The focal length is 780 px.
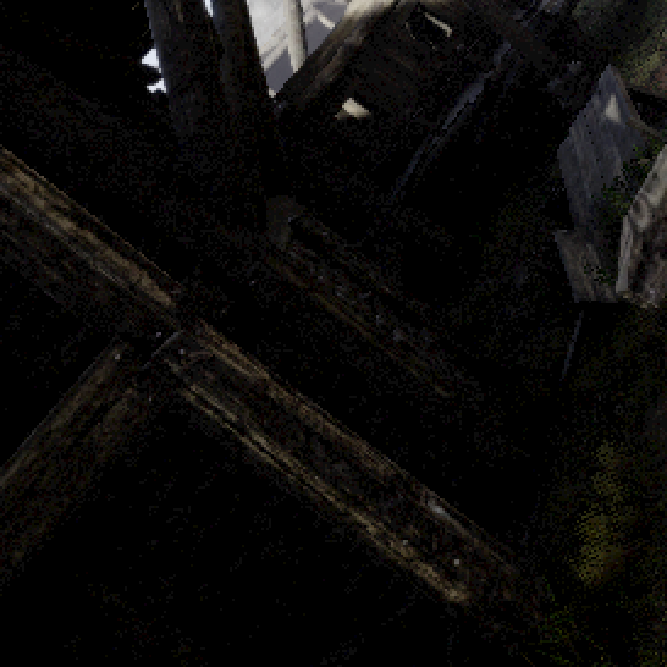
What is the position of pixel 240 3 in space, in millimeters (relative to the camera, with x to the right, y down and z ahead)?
(-1183, -4221, 9519)

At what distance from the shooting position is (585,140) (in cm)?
870

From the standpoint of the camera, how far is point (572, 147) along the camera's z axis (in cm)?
915

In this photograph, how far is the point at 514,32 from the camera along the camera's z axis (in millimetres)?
10150

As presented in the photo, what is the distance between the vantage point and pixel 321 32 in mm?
38754

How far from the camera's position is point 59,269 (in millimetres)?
4062

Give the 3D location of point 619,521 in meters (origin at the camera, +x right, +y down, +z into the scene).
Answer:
(1.60, 1.00, 4.47)

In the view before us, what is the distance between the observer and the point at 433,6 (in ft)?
51.2

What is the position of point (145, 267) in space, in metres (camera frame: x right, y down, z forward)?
(-0.95, -0.38, 4.20)

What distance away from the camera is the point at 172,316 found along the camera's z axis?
4140mm

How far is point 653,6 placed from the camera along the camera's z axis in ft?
42.7

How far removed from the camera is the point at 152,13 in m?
6.03
